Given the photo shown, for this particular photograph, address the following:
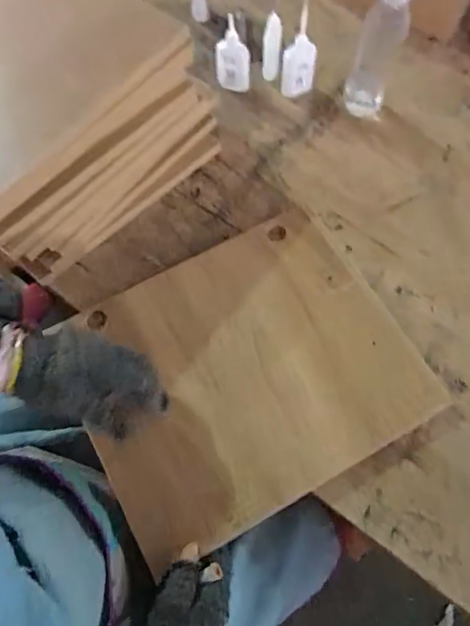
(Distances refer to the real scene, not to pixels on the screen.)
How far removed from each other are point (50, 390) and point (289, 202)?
1.228ft

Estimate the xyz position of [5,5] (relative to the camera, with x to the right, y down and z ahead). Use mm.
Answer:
(-269, -359, 566)

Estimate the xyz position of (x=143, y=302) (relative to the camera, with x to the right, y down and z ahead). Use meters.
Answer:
(-0.109, -0.012, 0.552)

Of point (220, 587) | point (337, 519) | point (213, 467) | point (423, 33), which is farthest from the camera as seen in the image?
point (423, 33)

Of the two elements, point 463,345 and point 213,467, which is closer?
point 213,467

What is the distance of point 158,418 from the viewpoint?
50.1cm

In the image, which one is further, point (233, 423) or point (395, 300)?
point (395, 300)

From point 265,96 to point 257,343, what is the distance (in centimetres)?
37.1

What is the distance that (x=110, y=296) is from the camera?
0.552 meters

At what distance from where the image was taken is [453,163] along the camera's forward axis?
2.052ft

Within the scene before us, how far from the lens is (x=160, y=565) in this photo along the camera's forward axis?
427 mm

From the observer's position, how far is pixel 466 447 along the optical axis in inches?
19.02

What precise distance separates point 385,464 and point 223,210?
367 mm

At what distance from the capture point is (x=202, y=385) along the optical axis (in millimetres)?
514

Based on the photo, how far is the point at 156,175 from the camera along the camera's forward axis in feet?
1.989

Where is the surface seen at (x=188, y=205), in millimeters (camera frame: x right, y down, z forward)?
(-62, -141, 616)

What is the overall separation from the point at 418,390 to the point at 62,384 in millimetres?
368

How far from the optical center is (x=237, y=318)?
54.9cm

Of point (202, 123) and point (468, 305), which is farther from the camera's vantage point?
point (202, 123)

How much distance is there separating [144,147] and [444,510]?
531mm

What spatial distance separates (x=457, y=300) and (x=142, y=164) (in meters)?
0.419

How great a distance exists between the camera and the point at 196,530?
44.5 cm

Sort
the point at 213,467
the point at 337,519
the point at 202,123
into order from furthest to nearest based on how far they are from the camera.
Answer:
the point at 202,123 → the point at 337,519 → the point at 213,467
